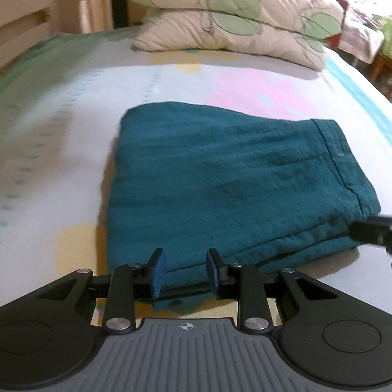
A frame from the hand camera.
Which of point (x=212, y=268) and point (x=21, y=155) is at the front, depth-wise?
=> point (x=212, y=268)
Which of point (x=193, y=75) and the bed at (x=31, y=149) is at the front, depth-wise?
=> the bed at (x=31, y=149)
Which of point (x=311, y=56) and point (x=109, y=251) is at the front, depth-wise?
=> point (x=109, y=251)
